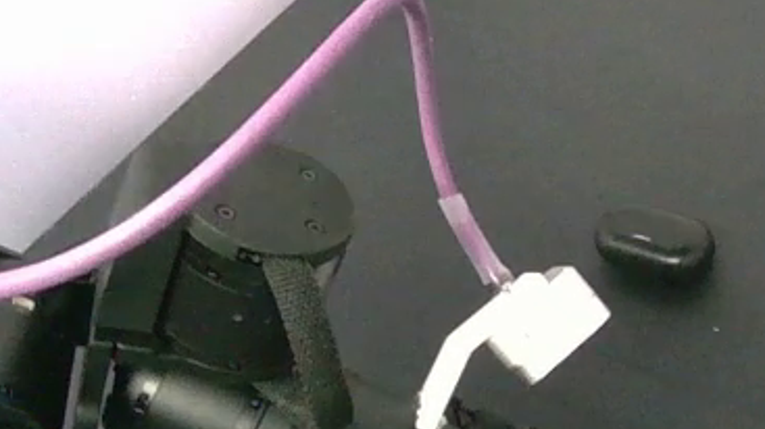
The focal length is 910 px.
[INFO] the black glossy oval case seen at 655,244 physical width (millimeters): 41
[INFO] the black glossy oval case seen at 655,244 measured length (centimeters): 6.2
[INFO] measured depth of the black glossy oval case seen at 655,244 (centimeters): 46.8
